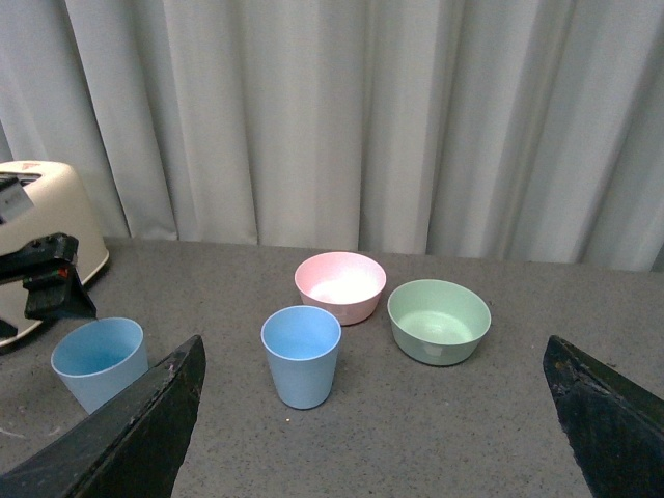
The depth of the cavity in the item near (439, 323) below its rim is 4.6 centimetres.
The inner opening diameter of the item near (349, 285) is 11.6 centimetres.
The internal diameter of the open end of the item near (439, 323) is 11.4 centimetres.
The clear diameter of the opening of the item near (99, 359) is 7.2 centimetres.
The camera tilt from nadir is 60 deg.
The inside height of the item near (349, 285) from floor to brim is 4.4 centimetres.
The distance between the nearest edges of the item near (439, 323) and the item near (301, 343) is 7.4 centimetres.
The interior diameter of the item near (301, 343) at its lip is 7.2 centimetres.
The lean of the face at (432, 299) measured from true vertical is 20 deg.
